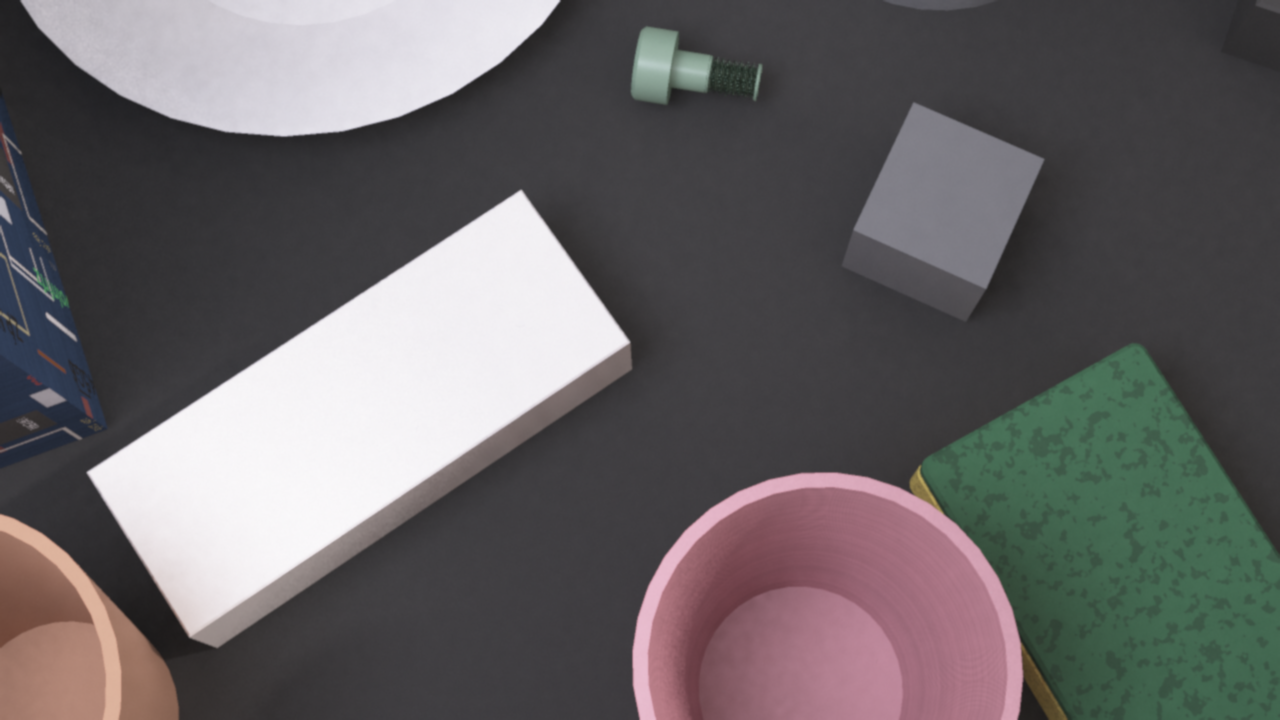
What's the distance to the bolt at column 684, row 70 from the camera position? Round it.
46 cm
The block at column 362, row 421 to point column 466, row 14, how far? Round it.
11 cm
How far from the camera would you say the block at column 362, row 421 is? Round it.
42 cm
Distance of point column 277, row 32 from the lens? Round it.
47 cm
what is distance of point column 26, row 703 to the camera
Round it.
43 cm
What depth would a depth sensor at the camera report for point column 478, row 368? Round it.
43 cm
